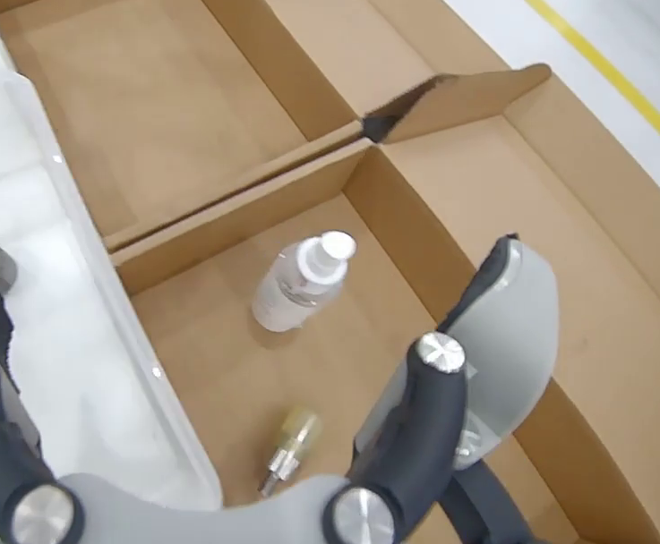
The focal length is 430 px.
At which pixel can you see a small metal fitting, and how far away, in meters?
[288,446], 0.287 meters

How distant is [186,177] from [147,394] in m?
0.17

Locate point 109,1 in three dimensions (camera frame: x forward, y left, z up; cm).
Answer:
(36.8, 21.7, 27.4)

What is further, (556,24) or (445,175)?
(556,24)

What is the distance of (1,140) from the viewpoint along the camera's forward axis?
0.865ft

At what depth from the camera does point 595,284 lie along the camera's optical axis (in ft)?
1.26

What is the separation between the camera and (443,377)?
0.296 feet

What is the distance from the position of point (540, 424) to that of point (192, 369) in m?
0.24

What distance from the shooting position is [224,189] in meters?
0.28

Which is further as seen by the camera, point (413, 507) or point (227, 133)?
point (227, 133)

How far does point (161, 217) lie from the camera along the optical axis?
0.26 m

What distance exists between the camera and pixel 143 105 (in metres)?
0.35

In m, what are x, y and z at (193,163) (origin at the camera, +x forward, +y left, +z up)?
(0.344, 0.115, 0.091)

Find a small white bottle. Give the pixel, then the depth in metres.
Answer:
(301,282), 0.232 metres

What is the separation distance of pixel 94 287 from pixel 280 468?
18.1 centimetres

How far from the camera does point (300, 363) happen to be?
1.063 feet

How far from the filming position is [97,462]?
0.27 metres

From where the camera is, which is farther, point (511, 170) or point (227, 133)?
point (511, 170)

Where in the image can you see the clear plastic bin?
(85,235)

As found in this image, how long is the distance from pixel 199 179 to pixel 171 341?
0.442 feet
